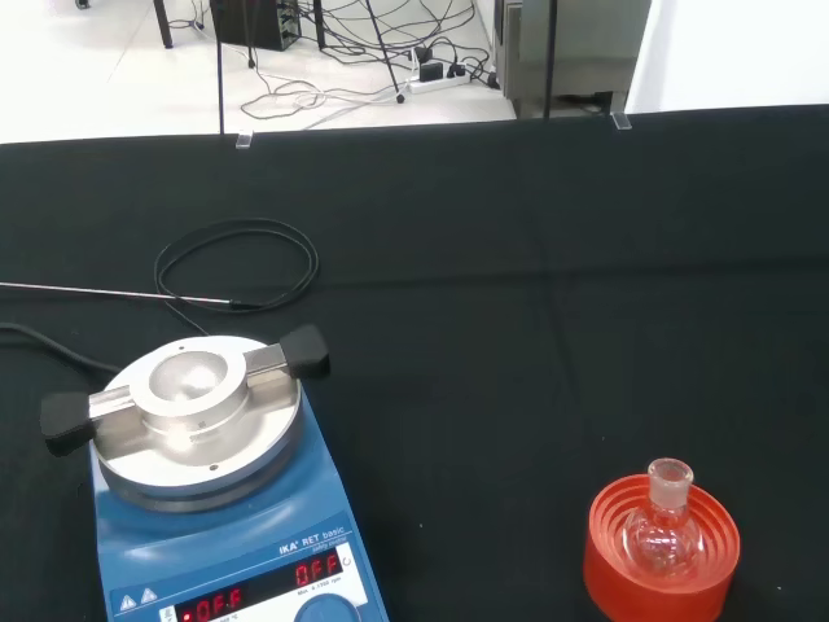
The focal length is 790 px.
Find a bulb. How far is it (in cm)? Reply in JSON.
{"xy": [661, 531], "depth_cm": 50.8}
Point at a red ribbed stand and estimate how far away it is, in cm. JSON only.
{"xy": [628, 599], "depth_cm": 49.9}
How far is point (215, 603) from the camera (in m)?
0.49
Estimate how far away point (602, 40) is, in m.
2.44
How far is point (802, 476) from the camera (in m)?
0.61
